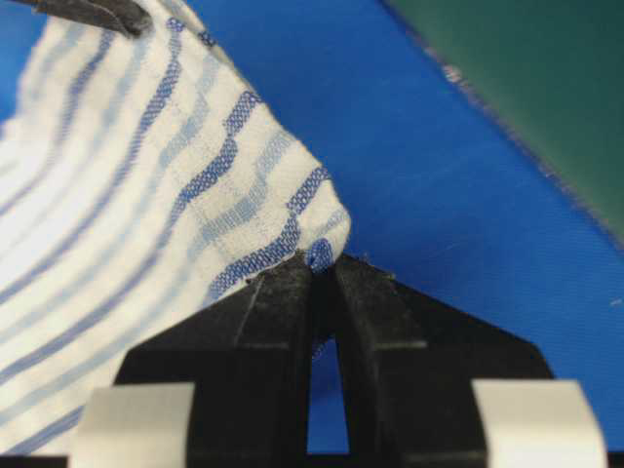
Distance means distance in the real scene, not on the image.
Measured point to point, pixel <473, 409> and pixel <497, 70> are 20.2 centimeters apart.
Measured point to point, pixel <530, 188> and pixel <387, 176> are 5.4 centimeters apart.
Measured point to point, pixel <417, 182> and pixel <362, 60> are 5.9 centimeters apart.
